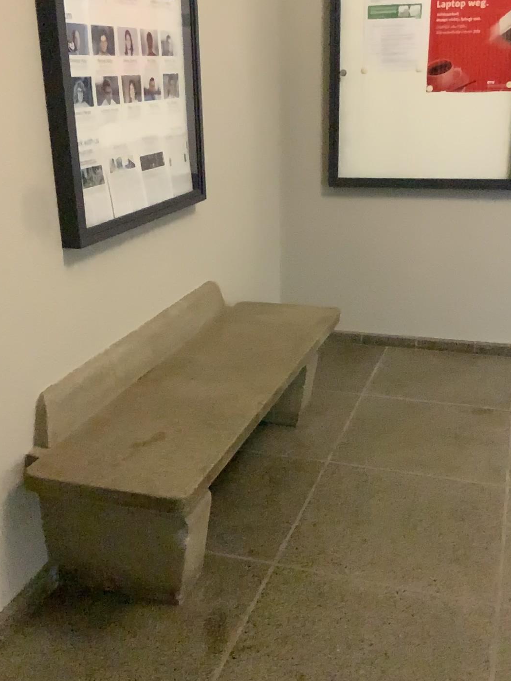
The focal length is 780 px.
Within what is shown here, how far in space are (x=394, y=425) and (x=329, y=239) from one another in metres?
1.28

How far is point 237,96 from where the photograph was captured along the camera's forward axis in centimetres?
360

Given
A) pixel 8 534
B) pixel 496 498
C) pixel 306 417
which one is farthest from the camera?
pixel 306 417

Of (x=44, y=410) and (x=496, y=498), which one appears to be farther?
(x=496, y=498)

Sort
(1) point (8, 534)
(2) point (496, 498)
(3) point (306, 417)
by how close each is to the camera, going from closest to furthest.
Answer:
(1) point (8, 534), (2) point (496, 498), (3) point (306, 417)

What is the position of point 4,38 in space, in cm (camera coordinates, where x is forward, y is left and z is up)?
(198, 64, 77)

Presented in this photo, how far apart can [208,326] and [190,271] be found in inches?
9.5

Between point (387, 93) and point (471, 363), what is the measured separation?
4.72 feet

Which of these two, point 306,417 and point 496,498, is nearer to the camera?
point 496,498

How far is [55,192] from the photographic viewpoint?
2.26m

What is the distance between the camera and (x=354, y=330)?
434 centimetres

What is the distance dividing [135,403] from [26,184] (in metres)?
0.79

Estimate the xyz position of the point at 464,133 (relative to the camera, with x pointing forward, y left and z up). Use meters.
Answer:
(3.82, -1.03, 1.02)

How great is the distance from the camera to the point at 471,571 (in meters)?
2.37

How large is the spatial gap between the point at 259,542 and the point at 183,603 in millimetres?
388

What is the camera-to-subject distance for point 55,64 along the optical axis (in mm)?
2173

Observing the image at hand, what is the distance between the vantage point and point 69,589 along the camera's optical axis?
235cm

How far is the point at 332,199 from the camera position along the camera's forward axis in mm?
4145

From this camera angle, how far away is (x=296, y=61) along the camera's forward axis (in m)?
3.99

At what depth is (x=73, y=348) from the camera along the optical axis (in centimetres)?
246

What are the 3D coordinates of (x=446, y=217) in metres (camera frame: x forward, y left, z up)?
(3.99, -0.98, 0.64)

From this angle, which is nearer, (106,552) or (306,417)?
(106,552)

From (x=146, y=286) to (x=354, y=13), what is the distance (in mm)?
1908
